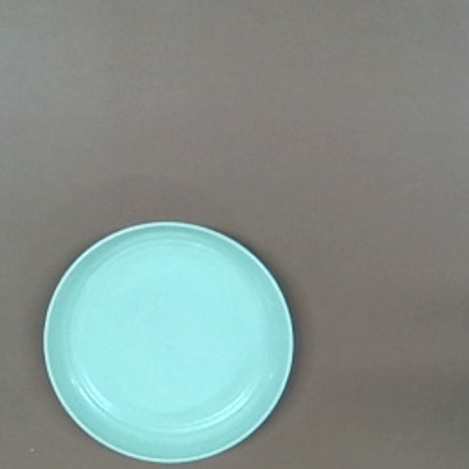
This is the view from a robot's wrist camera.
(1) Tell me the distance from the camera to the pale green plate.
Solution: 57.2 cm
(2) Before I do anything, I need to know how wide the pale green plate is.
Solution: 19.8 cm
